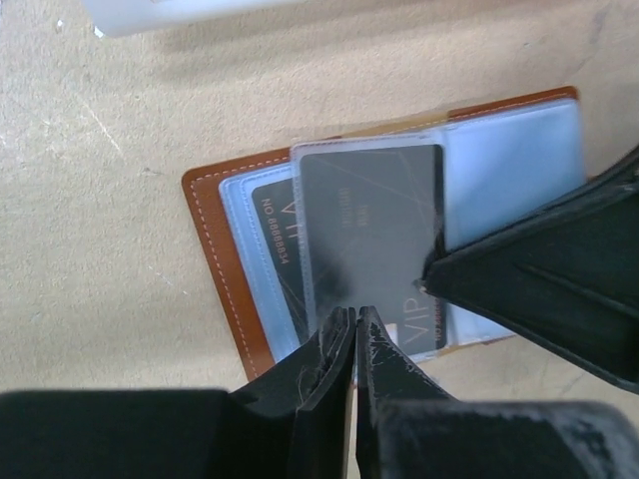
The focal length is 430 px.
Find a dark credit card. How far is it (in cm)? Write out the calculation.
Location: (370, 189)
Edges: (309, 251), (440, 249)
Size in the image = sqrt((440 - 309)^2 + (251 - 249)^2) = 131 px
Real size ≈ 5.2 cm
Distance from the camera = focal length * real size / size in the image = 430 * 5.2 / 131 = 17.1 cm
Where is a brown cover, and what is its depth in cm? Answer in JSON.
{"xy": [200, 180], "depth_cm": 15.0}
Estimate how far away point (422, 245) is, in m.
0.171
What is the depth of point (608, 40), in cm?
18.3
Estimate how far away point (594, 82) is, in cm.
18.5
